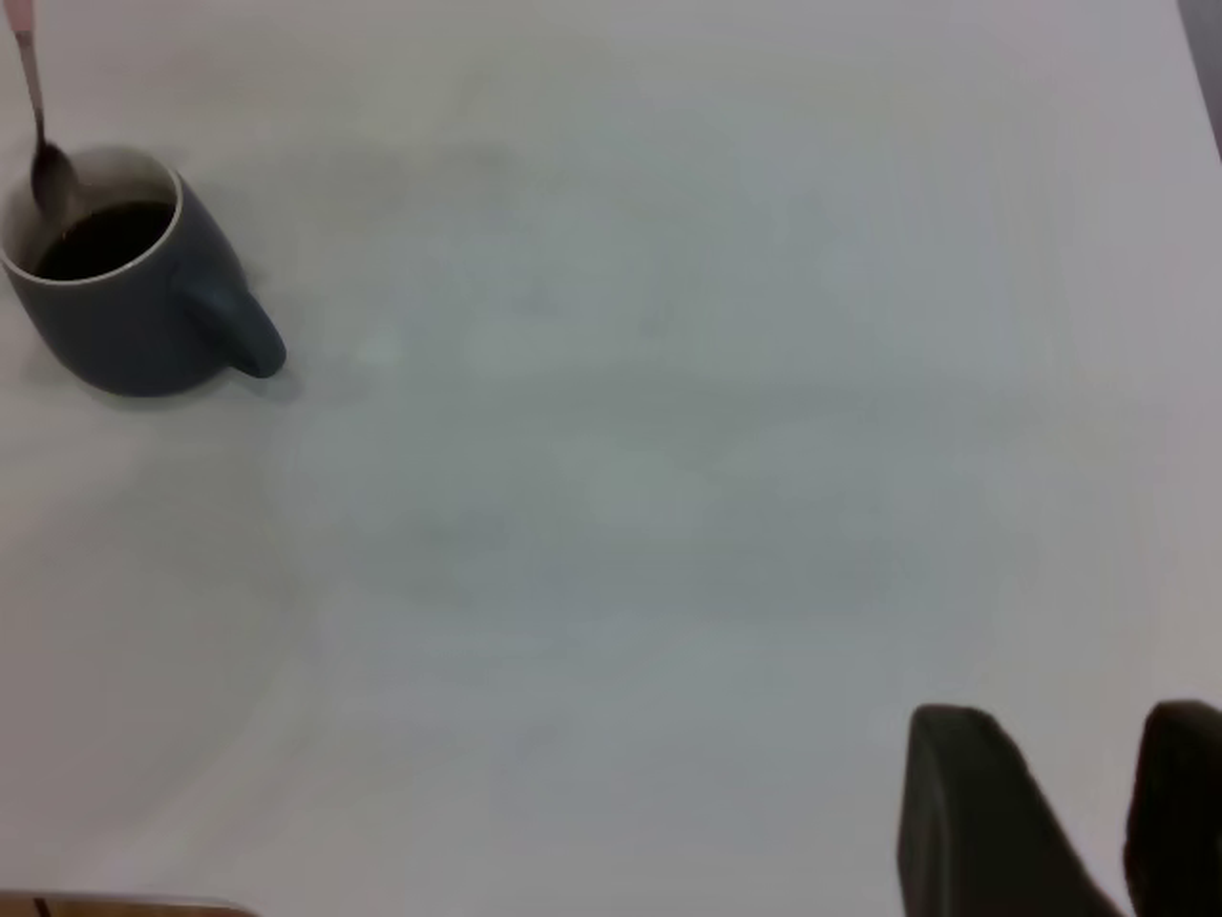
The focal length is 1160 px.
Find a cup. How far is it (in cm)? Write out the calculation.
Location: (149, 325)
Endpoints: (41, 335), (222, 236)
Size in the image = sqrt((222 - 41)**2 + (335 - 236)**2) = 206 px
Actual size ~ 9.2 cm
Distance from the camera = focal length * actual size / size in the image = 1160 * 9.2 / 206 = 51.8 cm
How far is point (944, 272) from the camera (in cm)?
60.3
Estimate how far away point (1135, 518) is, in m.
0.534
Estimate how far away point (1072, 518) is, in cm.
53.4
